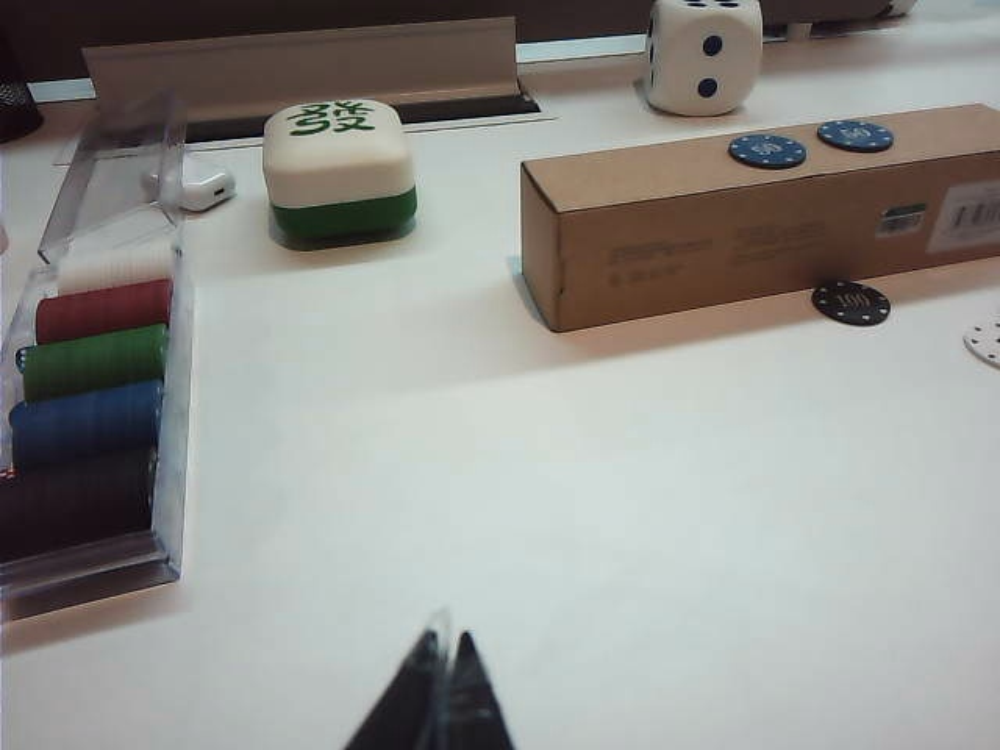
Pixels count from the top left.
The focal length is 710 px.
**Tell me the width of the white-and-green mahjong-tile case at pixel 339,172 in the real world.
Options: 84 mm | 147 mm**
84 mm

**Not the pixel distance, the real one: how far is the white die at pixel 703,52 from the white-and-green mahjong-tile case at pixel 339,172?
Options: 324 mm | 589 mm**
324 mm

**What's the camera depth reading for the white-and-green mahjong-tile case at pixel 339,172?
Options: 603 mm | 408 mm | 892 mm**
408 mm

